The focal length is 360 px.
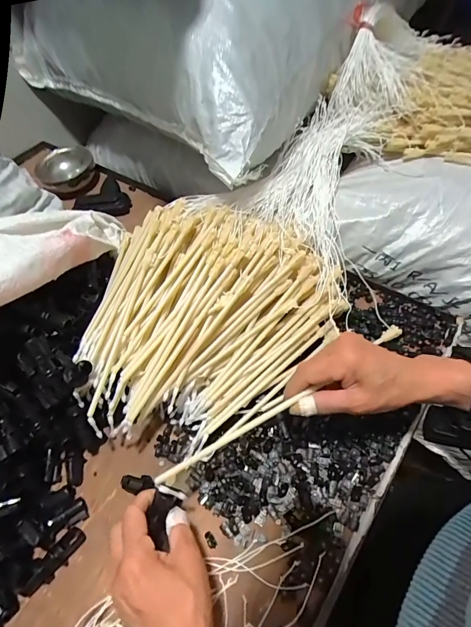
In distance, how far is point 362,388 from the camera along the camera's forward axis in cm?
30.8

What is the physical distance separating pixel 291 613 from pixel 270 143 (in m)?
0.560

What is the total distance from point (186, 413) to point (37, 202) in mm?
350

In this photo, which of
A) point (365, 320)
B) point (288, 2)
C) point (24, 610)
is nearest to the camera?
point (24, 610)

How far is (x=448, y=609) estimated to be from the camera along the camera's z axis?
0.285 meters

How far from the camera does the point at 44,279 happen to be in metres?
0.372

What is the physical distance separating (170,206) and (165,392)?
25.3 cm

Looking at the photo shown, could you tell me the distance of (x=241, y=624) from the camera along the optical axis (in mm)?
321

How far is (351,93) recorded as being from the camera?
537 mm

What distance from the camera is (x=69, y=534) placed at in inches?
14.69

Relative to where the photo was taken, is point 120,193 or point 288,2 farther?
point 120,193

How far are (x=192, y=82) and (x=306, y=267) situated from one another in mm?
268

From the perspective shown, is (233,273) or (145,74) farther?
(145,74)

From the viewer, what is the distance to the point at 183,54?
43.3cm

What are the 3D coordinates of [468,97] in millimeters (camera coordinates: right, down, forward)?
(332, -308, 509)

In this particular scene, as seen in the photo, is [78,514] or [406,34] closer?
[78,514]

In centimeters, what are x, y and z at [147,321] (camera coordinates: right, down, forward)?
(-10.3, 0.9, 42.0)

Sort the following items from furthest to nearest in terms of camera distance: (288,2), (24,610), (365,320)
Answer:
(288,2) > (365,320) > (24,610)

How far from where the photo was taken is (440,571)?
0.306 m

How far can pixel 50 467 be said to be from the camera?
40.8 cm

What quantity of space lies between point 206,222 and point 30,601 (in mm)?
449

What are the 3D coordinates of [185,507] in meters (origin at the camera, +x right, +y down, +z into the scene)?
(-0.053, 0.210, 0.385)

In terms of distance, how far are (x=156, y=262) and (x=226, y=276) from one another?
0.092 meters
